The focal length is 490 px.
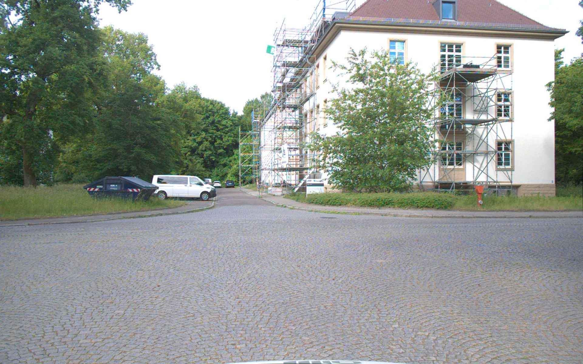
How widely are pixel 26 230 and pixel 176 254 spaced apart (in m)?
8.37

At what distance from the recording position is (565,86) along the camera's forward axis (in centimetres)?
2821

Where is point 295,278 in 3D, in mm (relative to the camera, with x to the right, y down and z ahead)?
(-17, 1506, 7778)

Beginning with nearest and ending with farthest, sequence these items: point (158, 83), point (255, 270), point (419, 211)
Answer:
1. point (255, 270)
2. point (419, 211)
3. point (158, 83)

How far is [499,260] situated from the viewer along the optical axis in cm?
964

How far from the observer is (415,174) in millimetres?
30599

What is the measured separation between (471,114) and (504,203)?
13730 millimetres

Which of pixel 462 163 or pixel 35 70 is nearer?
pixel 462 163

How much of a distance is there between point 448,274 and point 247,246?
4828 mm

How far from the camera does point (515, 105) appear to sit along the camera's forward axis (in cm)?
3703

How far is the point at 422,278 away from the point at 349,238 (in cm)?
527

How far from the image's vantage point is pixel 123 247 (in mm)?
11420

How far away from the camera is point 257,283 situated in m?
7.50

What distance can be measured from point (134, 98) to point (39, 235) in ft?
135

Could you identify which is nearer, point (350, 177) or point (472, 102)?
point (350, 177)

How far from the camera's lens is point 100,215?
74.7 feet

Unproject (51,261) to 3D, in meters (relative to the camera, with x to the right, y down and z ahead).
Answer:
(-4.83, 1.55, 9.68)

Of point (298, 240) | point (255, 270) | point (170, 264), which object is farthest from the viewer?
point (298, 240)

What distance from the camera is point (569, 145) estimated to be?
44489 mm

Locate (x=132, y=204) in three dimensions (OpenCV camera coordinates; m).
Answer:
(-8.43, 1.26, 25.24)

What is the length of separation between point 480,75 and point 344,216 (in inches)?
709

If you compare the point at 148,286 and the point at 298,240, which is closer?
the point at 148,286

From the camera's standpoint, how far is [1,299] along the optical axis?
6574 mm
